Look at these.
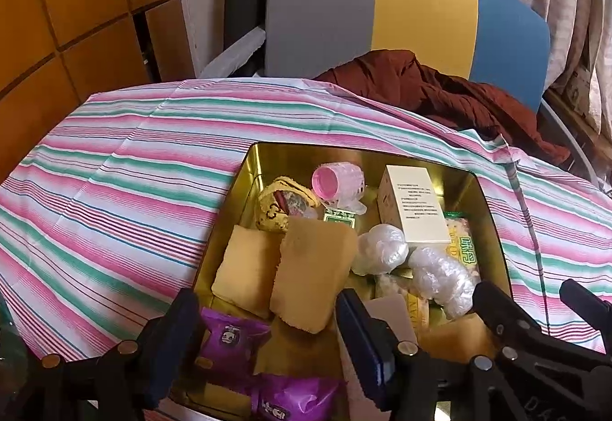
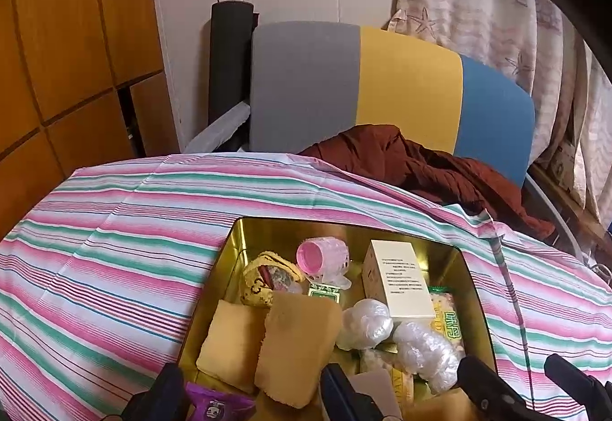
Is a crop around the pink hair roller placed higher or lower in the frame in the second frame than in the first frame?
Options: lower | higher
lower

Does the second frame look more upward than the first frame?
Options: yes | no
yes

